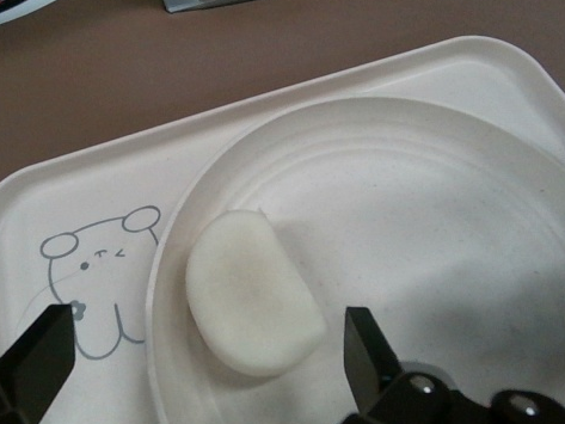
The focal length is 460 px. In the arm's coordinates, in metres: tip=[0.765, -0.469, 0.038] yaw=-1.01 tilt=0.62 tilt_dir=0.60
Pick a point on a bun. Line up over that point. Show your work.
Bun: at (251, 293)
Where the gripper would land: (208, 334)
Error right in the picture ~ 0.016 m
Error up in the picture ~ 0.014 m
Picture right, in the arm's axes = (cos(yaw), sin(yaw)) = (cos(-1.01), sin(-1.01)) = (0.532, -0.847)
Picture up, in the arm's axes = (-sin(yaw), cos(yaw)) = (0.847, 0.532)
Move = error right * picture right + error up * picture up = 0.016 * (0.532, -0.847) + 0.014 * (0.847, 0.532) = (0.020, -0.006) m
New position = tip + move = (0.765, -0.469) + (0.020, -0.006) = (0.785, -0.475) m
Distance to move = sqrt(0.020**2 + (-0.006)**2) = 0.021 m
Lined up before moving (within 0.02 m)? 0.021 >= 0.02, so no
